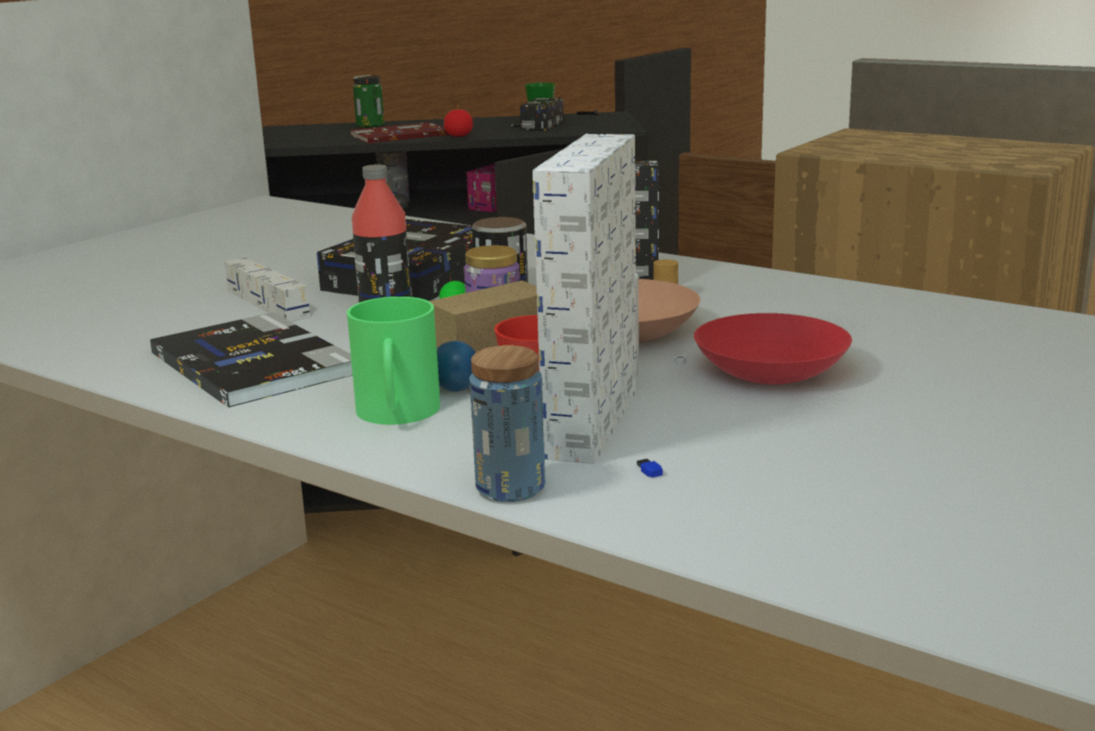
Give me the depth of the ball at (454, 365).
Answer: 1.33m
Give me the depth of the bottle at (380, 240).
Answer: 1.54m
Give me the depth of point (594, 178).
Answer: 1.09m
